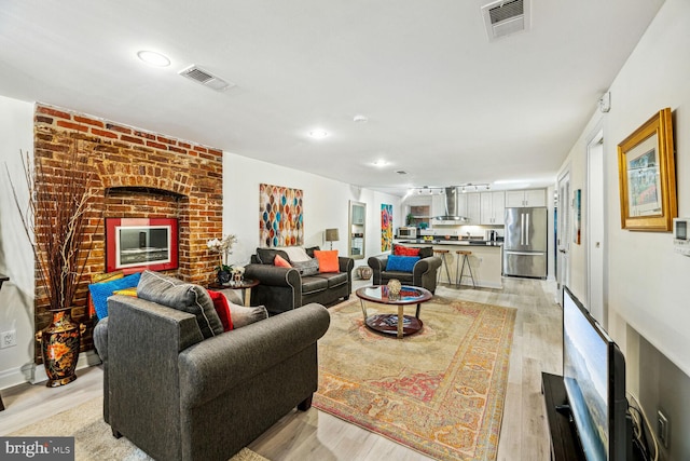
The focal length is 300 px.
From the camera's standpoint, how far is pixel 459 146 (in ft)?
12.2

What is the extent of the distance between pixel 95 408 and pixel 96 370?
0.75 meters

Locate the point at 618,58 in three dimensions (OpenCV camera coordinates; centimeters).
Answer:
(161, -101, 178)

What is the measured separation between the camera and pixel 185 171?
11.8 feet

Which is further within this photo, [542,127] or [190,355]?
[542,127]

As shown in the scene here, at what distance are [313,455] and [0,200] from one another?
297 centimetres

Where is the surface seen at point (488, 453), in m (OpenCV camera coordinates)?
(0.79, 1.23, 1.66)

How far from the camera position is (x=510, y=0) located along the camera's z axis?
1.32 meters

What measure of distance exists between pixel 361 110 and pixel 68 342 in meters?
3.02

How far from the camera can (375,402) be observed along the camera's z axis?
2127 millimetres

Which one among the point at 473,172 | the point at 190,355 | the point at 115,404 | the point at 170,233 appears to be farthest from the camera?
the point at 473,172

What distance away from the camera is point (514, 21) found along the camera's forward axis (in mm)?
1450

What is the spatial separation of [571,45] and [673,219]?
1.06 m

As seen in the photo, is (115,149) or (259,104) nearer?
(259,104)

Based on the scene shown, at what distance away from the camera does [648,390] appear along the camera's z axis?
150cm

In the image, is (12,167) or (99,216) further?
(99,216)

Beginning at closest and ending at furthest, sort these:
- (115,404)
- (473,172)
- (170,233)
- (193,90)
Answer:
(115,404)
(193,90)
(170,233)
(473,172)

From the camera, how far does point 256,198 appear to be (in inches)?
180

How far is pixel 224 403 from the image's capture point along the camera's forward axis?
1482 mm

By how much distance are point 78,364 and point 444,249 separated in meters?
5.95

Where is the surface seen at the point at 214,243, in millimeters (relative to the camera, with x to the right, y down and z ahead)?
(-1624, 160, 3736)

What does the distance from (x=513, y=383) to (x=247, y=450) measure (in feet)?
6.62

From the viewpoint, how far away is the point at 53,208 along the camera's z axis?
2516 millimetres
